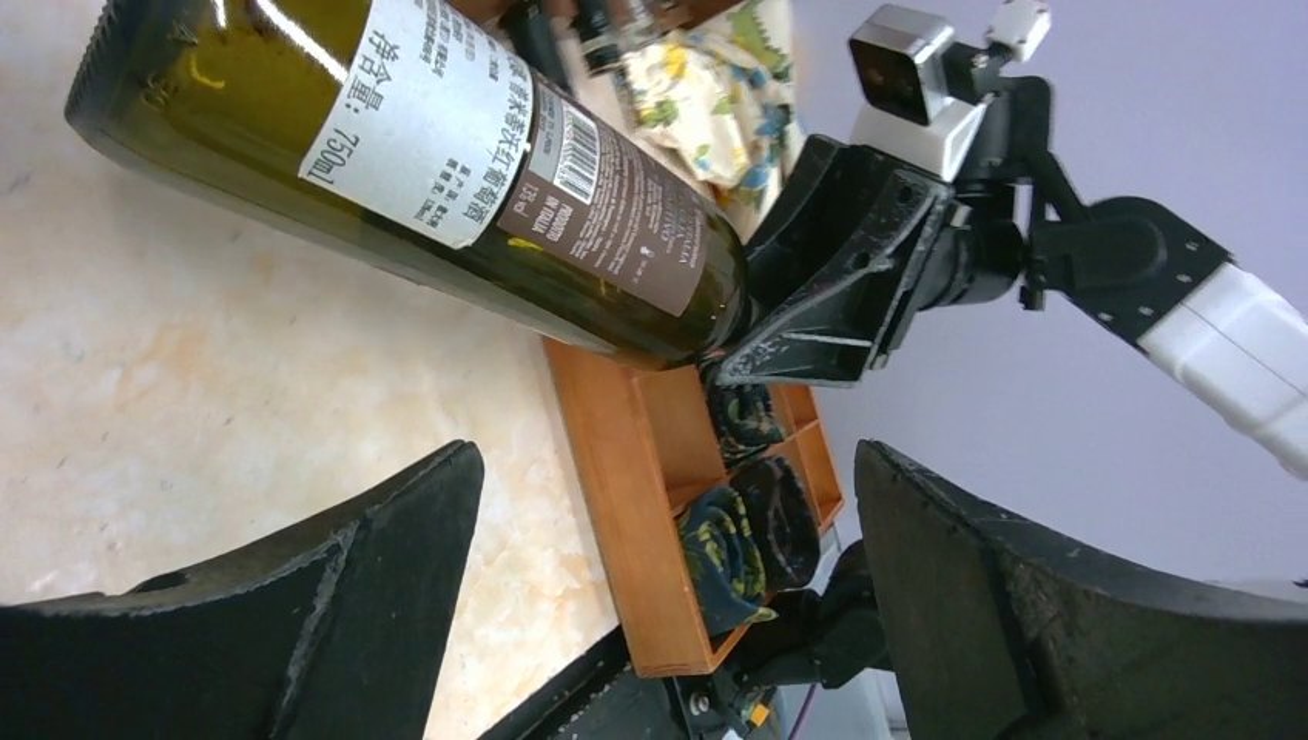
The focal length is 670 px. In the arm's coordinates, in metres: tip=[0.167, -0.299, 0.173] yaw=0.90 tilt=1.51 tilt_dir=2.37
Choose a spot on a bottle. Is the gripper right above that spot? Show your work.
Bottle: at (347, 116)
Going straight down, the gripper lands at: (253, 569)
Gap right in the image ≈ -0.074 m, ignoring height (the point only appears right of the landing spot because of the viewpoint)
Gap up in the image ≈ 0.061 m
Image right, in the arm's axes = (cos(yaw), sin(yaw)) = (cos(0.90), sin(0.90)) = (0.622, 0.783)
Image up, in the arm's axes = (-sin(yaw), cos(yaw)) = (-0.783, 0.622)
Move = gap right · image right + gap up · image up = -0.074 · (0.622, 0.783) + 0.061 · (-0.783, 0.622) = (-0.094, -0.020) m
New position = tip + move = (0.167, -0.299) + (-0.094, -0.020) = (0.073, -0.319) m
Length of the move = √((-0.094)² + (-0.020)²) = 0.096 m
Lined up (within 0.02 m)? 0.096 ≥ 0.02, so no
